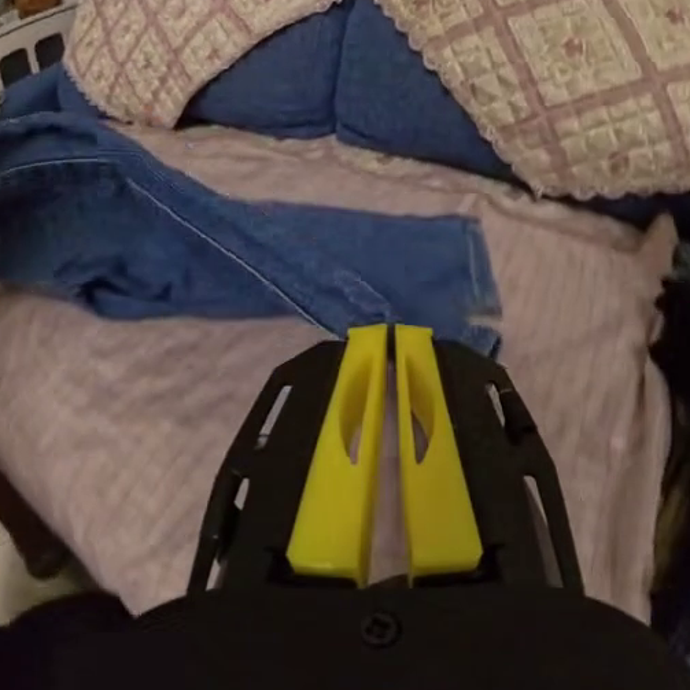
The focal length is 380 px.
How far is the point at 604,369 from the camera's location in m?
0.312

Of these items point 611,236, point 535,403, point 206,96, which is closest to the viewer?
point 535,403

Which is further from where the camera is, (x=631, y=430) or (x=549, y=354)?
(x=549, y=354)

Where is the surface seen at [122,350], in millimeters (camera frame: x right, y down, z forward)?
(-234, 6, 373)

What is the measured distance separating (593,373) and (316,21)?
0.713 meters

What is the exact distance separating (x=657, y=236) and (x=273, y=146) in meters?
0.650

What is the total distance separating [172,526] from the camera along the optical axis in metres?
0.264

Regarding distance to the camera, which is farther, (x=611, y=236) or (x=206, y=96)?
(x=206, y=96)

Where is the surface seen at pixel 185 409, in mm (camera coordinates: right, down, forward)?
(-141, 56, 324)

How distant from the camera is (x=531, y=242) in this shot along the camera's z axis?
43.5 centimetres

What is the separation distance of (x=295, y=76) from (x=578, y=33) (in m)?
0.478

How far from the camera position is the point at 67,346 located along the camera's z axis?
383 millimetres

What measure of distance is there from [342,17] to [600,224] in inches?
22.55

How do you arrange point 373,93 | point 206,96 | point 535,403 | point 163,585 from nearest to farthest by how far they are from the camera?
point 163,585 → point 535,403 → point 373,93 → point 206,96

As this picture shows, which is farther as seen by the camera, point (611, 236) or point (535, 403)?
point (611, 236)

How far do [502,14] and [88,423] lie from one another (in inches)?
26.59

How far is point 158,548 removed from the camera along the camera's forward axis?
25.5 centimetres

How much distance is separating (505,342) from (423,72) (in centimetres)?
40.5

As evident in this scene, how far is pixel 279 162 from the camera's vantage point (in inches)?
23.55

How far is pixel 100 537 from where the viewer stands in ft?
0.856

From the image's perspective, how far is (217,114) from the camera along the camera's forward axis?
0.703m

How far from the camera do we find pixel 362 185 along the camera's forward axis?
53.2 centimetres

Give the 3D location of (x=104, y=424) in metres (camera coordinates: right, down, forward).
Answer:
(-0.225, 0.073, 0.321)
